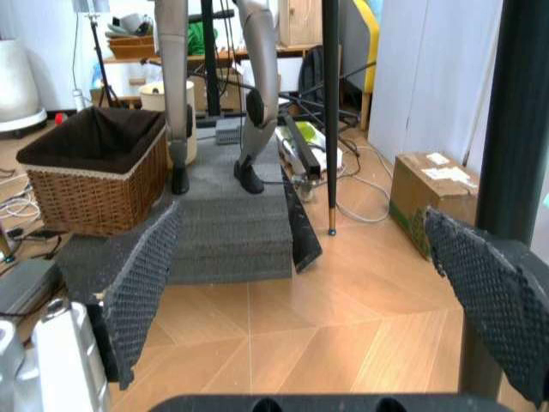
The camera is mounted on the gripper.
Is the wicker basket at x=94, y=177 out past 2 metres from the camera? nope
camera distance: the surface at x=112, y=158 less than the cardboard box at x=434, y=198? nope
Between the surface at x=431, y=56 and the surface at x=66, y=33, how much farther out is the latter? about 1.01 metres
